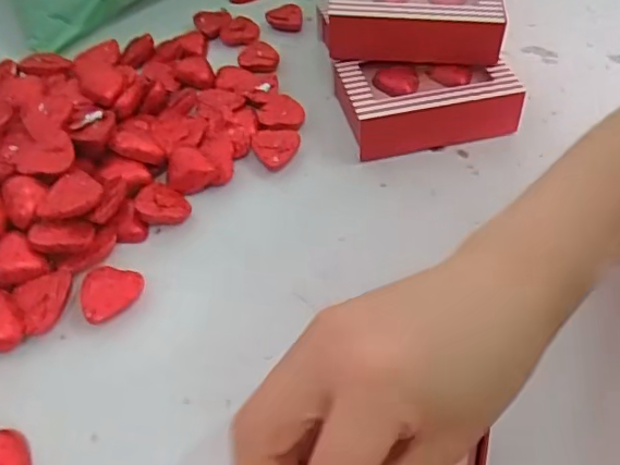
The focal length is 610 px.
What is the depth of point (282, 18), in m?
0.52
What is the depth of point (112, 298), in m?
0.32
